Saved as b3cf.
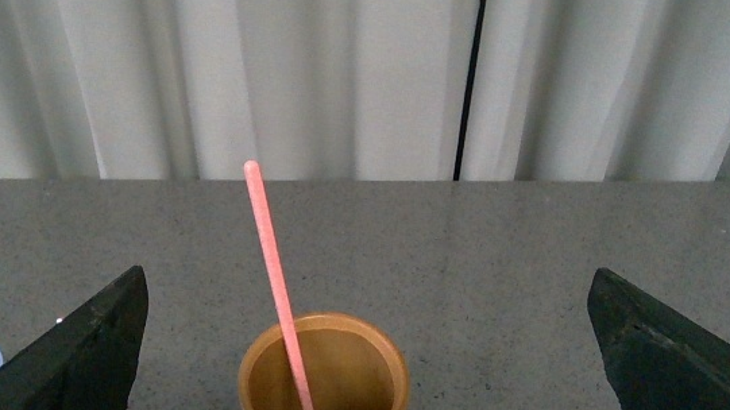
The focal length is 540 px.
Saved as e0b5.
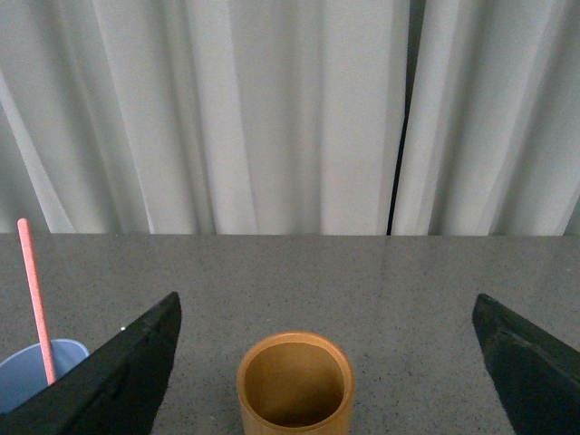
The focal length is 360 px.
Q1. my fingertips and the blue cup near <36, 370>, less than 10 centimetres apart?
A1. no

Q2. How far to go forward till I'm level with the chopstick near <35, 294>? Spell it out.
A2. fifteen centimetres

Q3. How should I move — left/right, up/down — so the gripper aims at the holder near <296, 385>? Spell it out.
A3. zero centimetres left, twenty-one centimetres down

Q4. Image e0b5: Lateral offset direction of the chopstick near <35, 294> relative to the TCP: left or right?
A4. left

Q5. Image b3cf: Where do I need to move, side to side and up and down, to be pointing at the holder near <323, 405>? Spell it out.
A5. zero centimetres left, twenty-one centimetres down

